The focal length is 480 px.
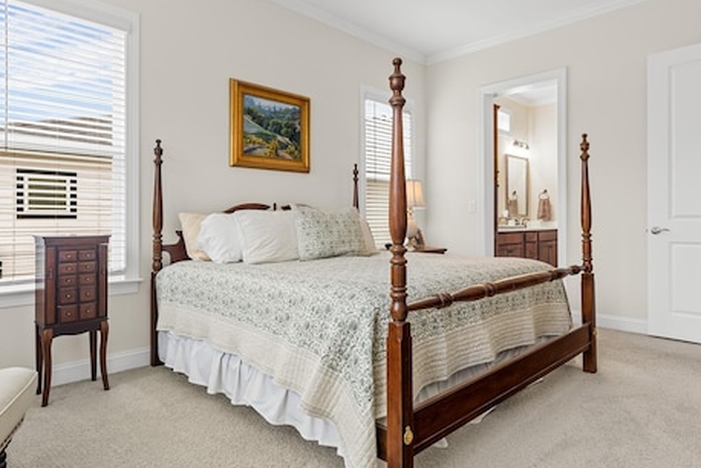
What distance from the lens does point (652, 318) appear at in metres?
3.83

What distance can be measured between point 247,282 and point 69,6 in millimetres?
2030

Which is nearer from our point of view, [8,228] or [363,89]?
[8,228]

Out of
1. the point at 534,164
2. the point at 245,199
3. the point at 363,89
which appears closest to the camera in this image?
the point at 245,199

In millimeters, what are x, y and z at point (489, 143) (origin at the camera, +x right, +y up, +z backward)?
(1463, 964, -4991)

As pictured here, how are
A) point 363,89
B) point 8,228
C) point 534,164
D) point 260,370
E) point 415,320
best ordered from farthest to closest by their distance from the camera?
1. point 534,164
2. point 363,89
3. point 8,228
4. point 260,370
5. point 415,320

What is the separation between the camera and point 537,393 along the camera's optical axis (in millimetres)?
2713

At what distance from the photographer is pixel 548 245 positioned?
606cm

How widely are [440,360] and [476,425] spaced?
539 millimetres

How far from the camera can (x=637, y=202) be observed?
391 centimetres

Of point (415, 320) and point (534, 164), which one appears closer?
point (415, 320)

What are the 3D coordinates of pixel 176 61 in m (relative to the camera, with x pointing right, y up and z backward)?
(-1.22, 1.22, -3.40)

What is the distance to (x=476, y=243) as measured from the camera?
505 cm

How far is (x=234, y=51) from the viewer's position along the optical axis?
372 cm

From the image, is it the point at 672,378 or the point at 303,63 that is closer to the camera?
the point at 672,378

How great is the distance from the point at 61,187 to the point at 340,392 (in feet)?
7.31

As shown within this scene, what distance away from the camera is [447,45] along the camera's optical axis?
505 cm

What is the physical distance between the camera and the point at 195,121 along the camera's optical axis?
11.5 ft

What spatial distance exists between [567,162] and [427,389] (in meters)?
3.14

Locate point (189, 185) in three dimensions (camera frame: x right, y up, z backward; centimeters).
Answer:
(-115, 35, -351)

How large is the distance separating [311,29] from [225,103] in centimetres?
116

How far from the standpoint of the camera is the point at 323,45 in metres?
4.34

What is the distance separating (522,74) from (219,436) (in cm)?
409
